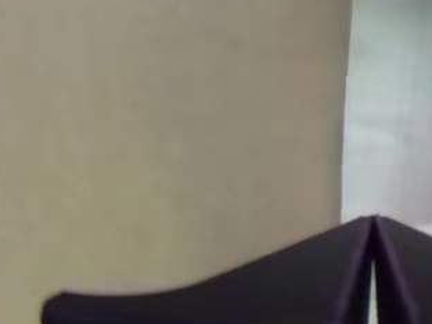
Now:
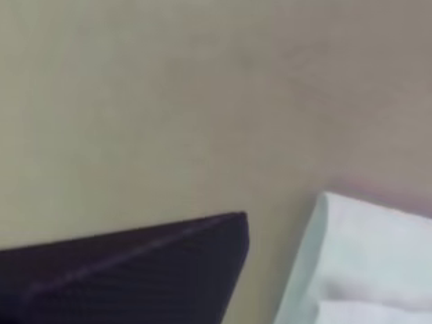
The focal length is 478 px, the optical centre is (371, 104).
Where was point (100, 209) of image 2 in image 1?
out of view
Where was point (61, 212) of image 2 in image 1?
out of view
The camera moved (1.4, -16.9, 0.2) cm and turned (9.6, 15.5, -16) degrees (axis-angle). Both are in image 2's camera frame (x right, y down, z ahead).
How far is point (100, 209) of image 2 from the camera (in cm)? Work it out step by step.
In image 1: out of view, so can't triangulate
Depth ≈ 15.4 cm
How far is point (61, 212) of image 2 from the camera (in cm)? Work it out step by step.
In image 1: out of view, so can't triangulate
Depth ≈ 15.1 cm
